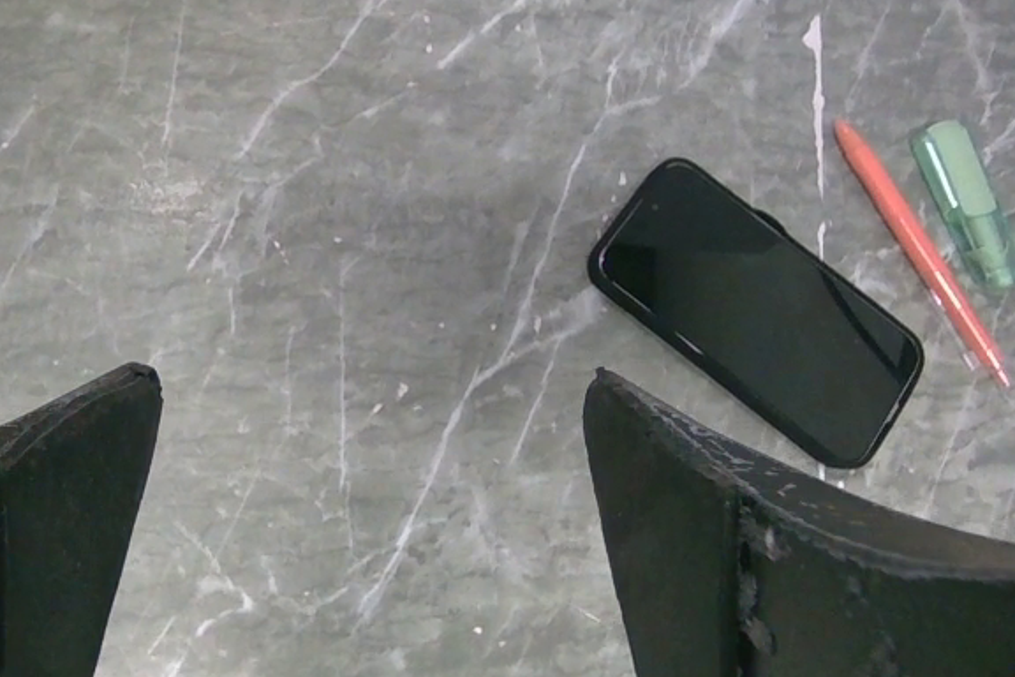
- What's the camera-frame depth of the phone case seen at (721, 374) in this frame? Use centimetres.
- 33.2 centimetres.
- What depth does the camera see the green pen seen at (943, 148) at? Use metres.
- 0.367 metres or so.
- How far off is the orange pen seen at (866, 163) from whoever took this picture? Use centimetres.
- The depth is 36.5 centimetres.
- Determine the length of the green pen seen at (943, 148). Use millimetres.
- Estimated 86 millimetres.
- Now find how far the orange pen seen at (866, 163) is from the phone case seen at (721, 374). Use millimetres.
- Straight line: 134 millimetres.
